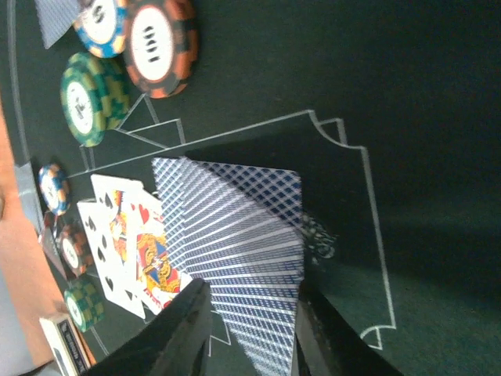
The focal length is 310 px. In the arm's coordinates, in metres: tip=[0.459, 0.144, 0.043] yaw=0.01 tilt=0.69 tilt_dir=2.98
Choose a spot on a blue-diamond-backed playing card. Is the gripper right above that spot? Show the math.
Blue-diamond-backed playing card: at (243, 239)
Going straight down, the gripper lands at: (291, 266)
Error right in the picture ~ -0.022 m
Error up in the picture ~ 0.003 m
Picture right, in the arm's axes = (cos(yaw), sin(yaw)) = (cos(0.01), sin(0.01)) = (1.000, 0.010)
Picture up, in the arm's axes = (-sin(yaw), cos(yaw)) = (-0.010, 1.000)
Move = error right * picture right + error up * picture up = -0.022 * (1.000, 0.010) + 0.003 * (-0.010, 1.000) = (-0.022, 0.003) m
New position = tip + move = (0.459, 0.144) + (-0.022, 0.003) = (0.437, 0.147) m
Distance to move = sqrt((-0.022)**2 + 0.003**2) = 0.022 m
Lined up (within 0.02 m)? 0.022 >= 0.02, so no
